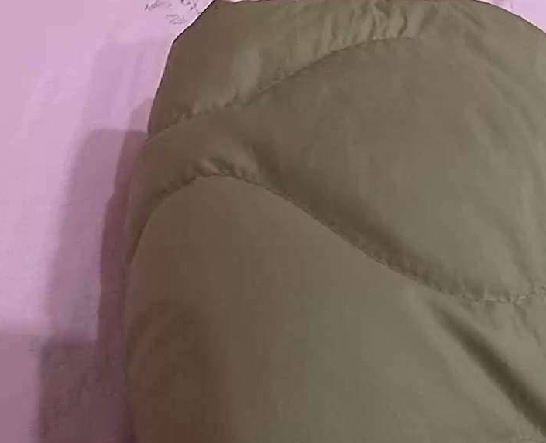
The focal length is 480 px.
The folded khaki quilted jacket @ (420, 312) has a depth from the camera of 86 millimeters.
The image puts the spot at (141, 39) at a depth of 253 millimeters.
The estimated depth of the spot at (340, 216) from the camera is 96 millimeters.
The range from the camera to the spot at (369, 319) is 83 millimeters.
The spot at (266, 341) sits 81 millimeters from the camera.
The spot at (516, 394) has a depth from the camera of 82 millimeters.
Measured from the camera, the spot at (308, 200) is 98 millimeters away.
